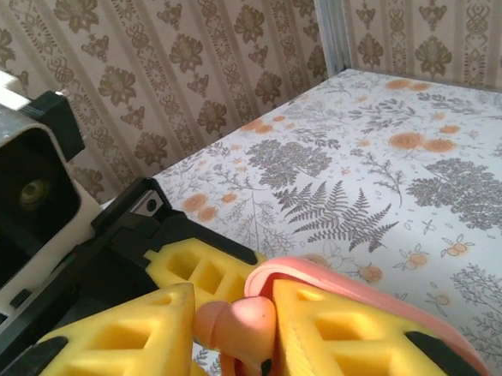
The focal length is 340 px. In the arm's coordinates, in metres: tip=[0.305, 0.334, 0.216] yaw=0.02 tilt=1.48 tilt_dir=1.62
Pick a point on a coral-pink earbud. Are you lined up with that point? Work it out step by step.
Coral-pink earbud: at (243, 323)
Going straight down, the gripper lands at: (234, 297)
Gap right in the image ≈ 0.004 m
Gap up in the image ≈ -0.011 m
Image right, in the arm's axes = (cos(yaw), sin(yaw)) = (cos(0.02), sin(0.02)) = (1.000, 0.020)
Image up, in the arm's axes = (-sin(yaw), cos(yaw)) = (-0.020, 1.000)
Move = gap right * image right + gap up * image up = 0.004 * (1.000, 0.020) + (-0.011) * (-0.020, 1.000) = (0.004, -0.011) m
Goal = tip + move = (0.305, 0.334) + (0.004, -0.011) = (0.309, 0.323) m
Distance to move = sqrt(0.004^2 + (-0.011)^2) = 0.012 m
Lined up (within 0.02 m)? 0.012 < 0.02, so yes
